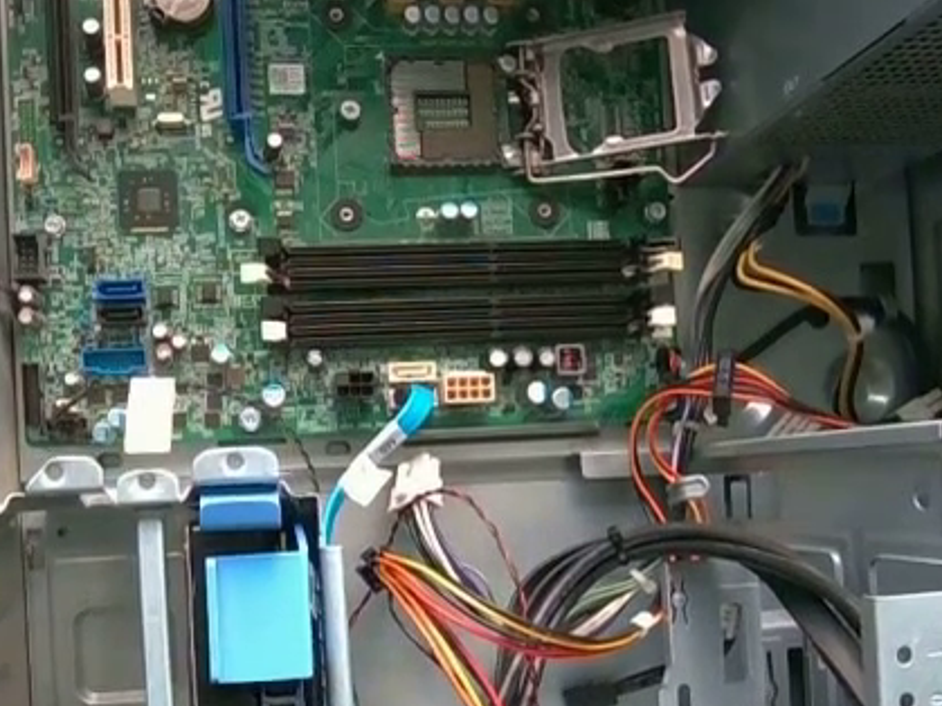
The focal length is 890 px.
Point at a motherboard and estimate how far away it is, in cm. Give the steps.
Pixel: (291, 138)
Edges: (14, 188), (666, 188)
Apparent size = 666 - 14 = 652 px
Actual size ≈ 24.3 cm
Depth = focal length · actual size / apparent size = 890 · 24.3 / 652 = 33.2 cm
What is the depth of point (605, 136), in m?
0.336
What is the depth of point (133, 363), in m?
0.316
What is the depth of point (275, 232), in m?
0.326
